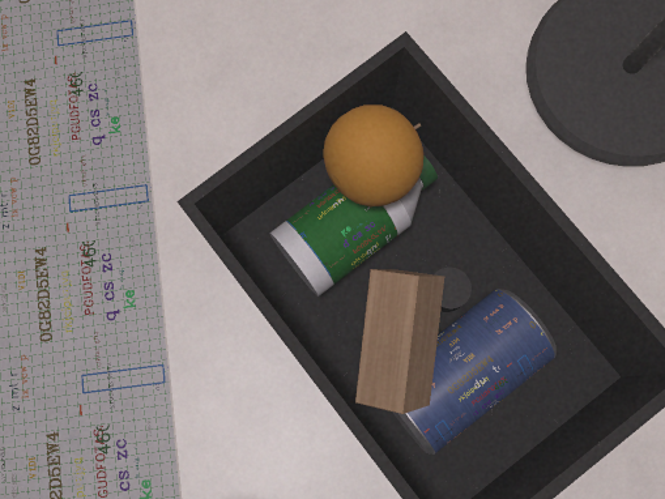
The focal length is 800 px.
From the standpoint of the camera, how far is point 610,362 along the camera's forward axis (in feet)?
2.072

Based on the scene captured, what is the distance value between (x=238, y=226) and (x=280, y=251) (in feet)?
0.133

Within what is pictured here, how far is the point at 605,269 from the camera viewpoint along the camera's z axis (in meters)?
0.531

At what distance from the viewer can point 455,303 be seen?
62.0 centimetres

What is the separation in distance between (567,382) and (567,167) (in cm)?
17.5

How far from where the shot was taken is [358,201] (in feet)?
1.842

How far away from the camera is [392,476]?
50.7 centimetres

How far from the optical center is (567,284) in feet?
1.959

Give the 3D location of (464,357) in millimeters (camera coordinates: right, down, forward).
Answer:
(93, 76, 573)

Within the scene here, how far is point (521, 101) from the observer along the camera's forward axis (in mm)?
679

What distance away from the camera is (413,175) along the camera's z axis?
550mm

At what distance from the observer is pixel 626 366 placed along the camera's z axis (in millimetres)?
607

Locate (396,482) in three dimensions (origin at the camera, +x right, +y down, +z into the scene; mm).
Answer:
(40, 147, 506)

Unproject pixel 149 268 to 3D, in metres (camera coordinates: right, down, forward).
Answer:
(-0.356, 0.037, 1.539)

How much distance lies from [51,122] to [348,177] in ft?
4.000

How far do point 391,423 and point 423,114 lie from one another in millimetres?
242
